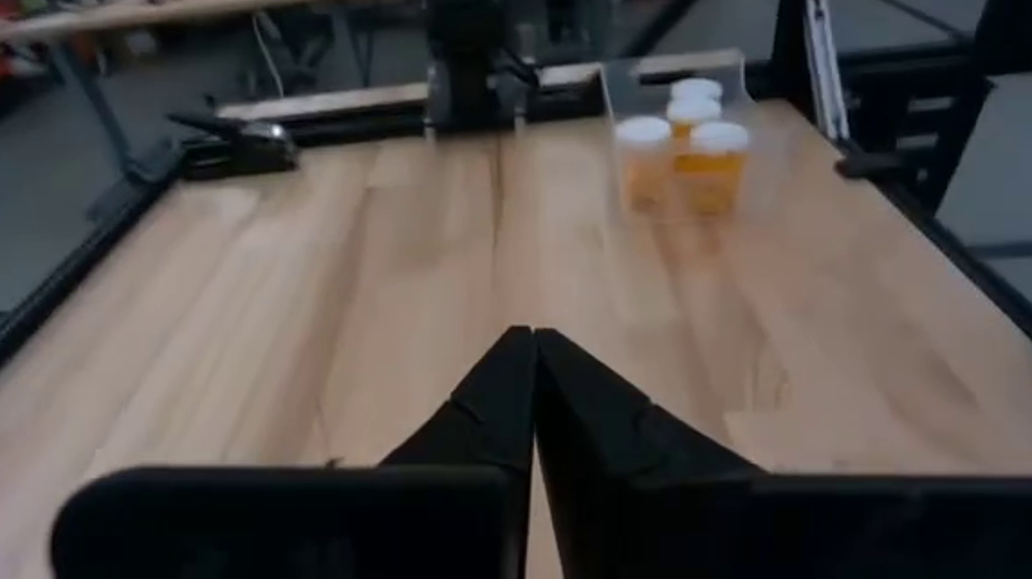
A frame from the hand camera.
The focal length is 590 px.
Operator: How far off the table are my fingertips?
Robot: About 212 mm
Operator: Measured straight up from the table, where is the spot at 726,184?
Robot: About 39 mm
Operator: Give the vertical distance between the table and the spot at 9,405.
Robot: About 0 mm
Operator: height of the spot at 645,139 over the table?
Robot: About 74 mm
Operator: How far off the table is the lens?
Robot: About 293 mm
